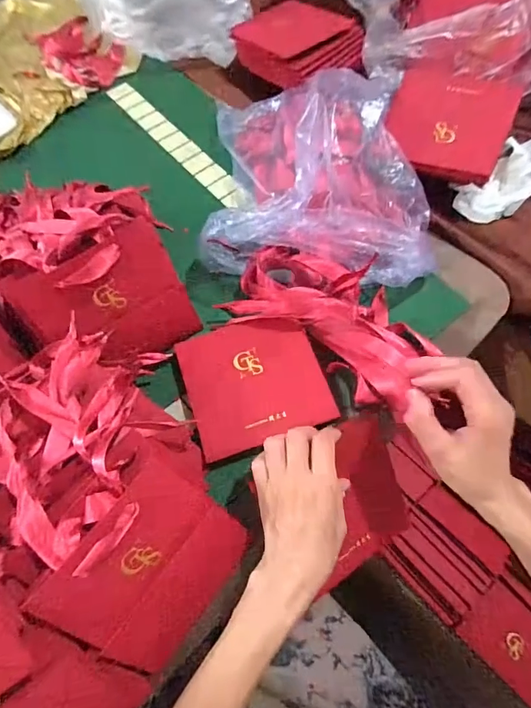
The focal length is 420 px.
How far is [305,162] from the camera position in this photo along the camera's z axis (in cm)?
49.4

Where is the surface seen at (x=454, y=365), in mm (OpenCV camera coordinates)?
(155, 10, 348)

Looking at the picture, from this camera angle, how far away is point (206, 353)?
0.462 metres

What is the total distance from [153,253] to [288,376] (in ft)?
0.629

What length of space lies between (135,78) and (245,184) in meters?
0.311

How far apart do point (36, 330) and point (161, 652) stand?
31.0 cm

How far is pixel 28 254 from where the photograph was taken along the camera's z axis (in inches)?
15.52

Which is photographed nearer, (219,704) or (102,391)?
(219,704)

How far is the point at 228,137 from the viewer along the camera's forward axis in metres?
0.577

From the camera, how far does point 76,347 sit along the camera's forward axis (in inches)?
15.87

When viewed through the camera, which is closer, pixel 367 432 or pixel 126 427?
pixel 126 427

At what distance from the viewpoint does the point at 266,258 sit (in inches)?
19.20

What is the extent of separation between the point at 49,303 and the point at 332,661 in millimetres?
471

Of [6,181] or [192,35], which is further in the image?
[192,35]

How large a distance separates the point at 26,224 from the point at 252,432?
0.307 m

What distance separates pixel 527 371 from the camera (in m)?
0.622

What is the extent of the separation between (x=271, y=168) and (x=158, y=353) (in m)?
0.287

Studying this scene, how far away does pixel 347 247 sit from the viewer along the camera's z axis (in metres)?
0.445

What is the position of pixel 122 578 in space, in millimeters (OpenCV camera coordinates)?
(-113, 176, 321)

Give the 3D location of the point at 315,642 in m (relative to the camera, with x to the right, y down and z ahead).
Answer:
(0.055, 0.320, 0.448)

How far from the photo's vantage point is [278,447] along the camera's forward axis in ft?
1.190

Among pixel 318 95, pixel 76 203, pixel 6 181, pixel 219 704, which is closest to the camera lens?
pixel 219 704

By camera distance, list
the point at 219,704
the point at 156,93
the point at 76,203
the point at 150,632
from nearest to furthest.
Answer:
the point at 219,704, the point at 150,632, the point at 76,203, the point at 156,93
